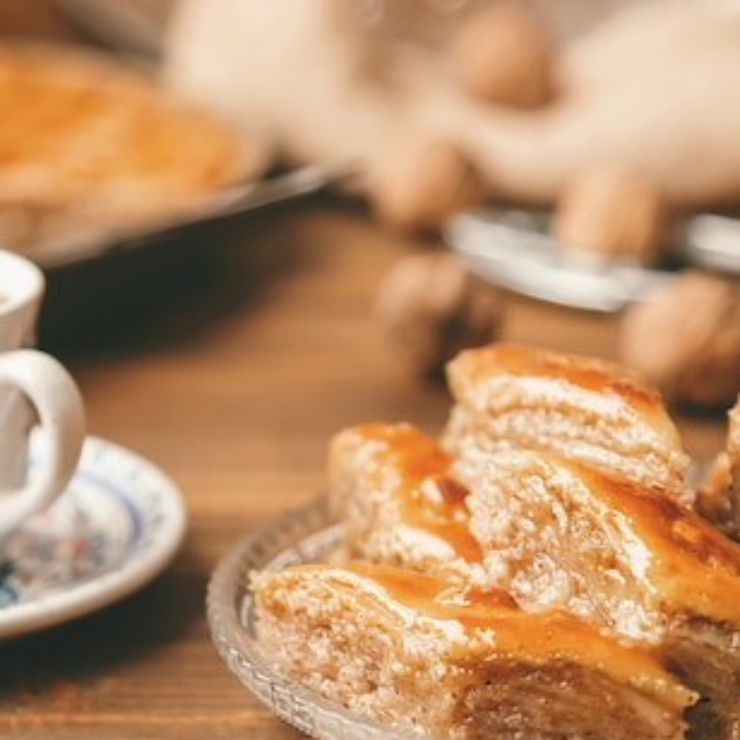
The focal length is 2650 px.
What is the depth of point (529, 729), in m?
0.464
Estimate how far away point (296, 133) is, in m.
0.929
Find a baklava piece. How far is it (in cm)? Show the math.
Location: (467, 664)
Edge pixels: (255, 606), (683, 721)
Span in pixels = sqrt((683 - 255)**2 + (721 - 606)**2) = 443 px
True span ~ 7.8 cm
Depth = focal length * true span / span in pixels = 2650 * 7.8 / 443 = 46.7 cm
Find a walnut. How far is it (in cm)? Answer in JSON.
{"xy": [693, 339], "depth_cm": 68.0}
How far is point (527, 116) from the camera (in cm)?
90.9
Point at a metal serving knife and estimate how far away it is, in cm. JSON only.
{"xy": [628, 282], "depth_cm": 78.3}
